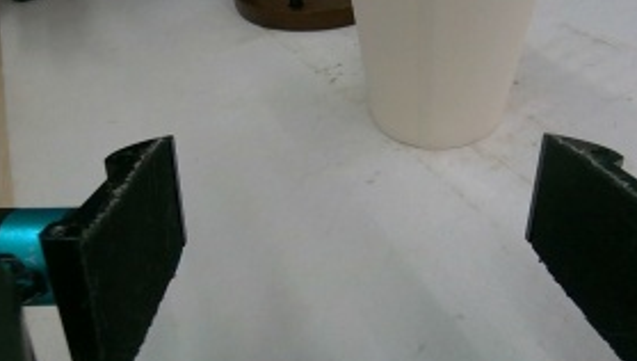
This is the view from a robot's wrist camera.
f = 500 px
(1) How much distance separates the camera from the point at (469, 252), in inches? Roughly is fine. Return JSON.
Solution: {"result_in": 6}
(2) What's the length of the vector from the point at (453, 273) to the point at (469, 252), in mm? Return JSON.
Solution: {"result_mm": 10}
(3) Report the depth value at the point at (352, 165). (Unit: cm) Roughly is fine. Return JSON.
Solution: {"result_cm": 19}
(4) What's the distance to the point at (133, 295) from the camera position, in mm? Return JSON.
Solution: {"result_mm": 83}
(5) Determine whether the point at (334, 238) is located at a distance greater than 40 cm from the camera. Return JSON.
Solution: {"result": false}
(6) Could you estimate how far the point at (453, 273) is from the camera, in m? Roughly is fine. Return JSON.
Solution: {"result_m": 0.14}
